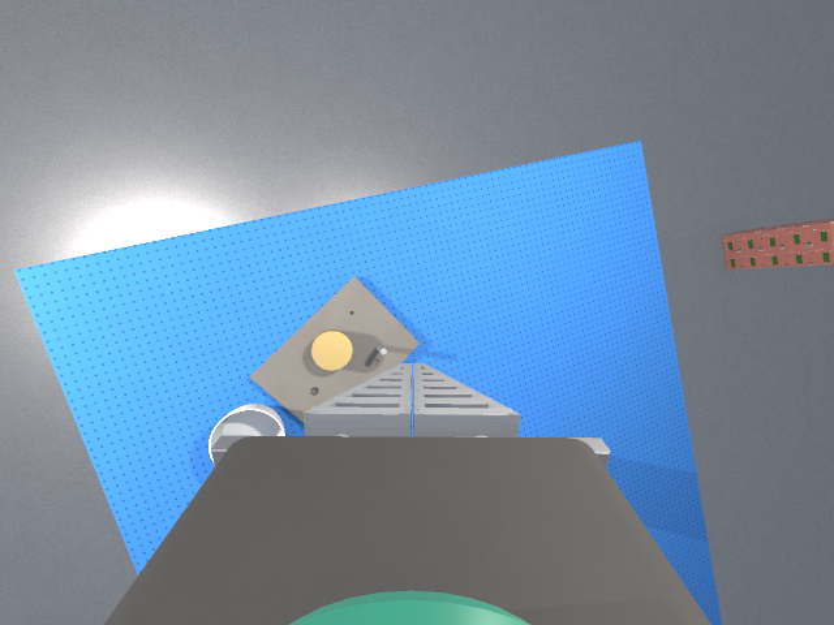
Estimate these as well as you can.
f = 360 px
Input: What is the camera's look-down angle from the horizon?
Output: 74°
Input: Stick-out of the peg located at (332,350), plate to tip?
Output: 2.1 cm
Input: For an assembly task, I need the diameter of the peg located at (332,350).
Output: 5.1 cm
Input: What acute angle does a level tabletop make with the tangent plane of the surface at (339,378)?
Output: 0°
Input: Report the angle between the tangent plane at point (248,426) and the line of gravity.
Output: 90°
